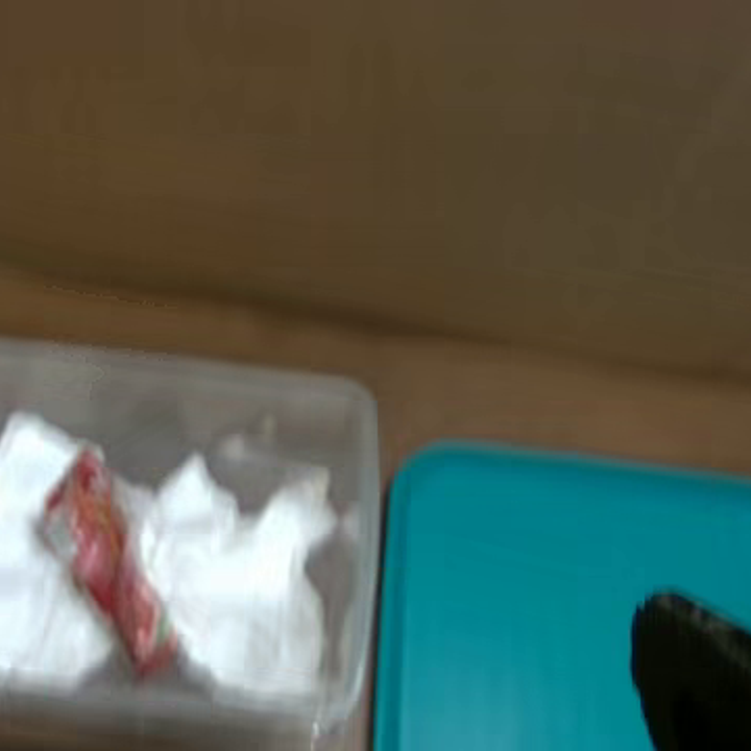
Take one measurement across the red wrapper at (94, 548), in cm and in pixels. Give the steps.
Physical span ~ 13.1 cm
Opposite edges: (65, 476), (145, 673)
Apparent span = sqrt((145 - 65)**2 + (673 - 476)**2) = 213 px
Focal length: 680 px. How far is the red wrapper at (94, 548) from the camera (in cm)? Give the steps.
Depth = focal length * physical span / apparent span = 680 * 13.1 / 213 = 41.8 cm
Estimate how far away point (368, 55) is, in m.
0.374
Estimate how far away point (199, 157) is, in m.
0.454
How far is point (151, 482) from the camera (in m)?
0.454
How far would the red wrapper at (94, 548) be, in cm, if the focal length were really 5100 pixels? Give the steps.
Depth = focal length * physical span / apparent span = 5100 * 13.1 / 213 = 313.7 cm
